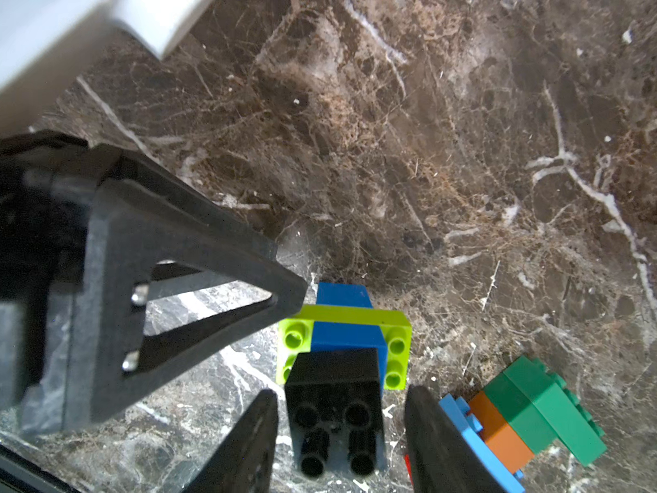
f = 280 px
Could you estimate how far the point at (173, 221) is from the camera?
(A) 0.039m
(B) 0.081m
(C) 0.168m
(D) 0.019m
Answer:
B
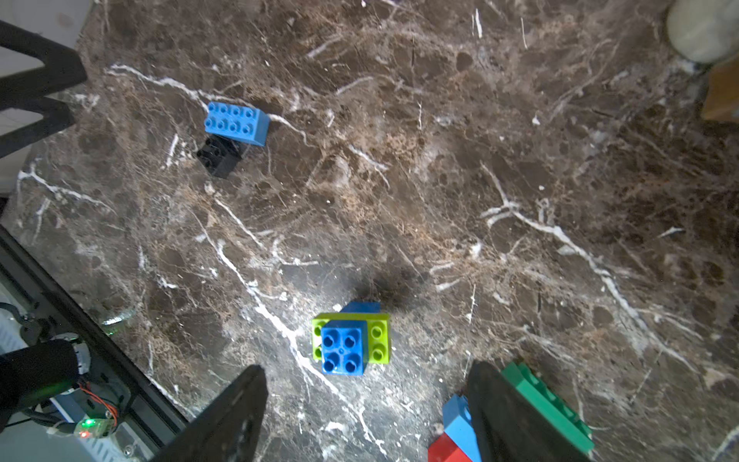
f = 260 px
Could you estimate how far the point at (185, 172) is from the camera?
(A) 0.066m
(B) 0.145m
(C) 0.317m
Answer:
C
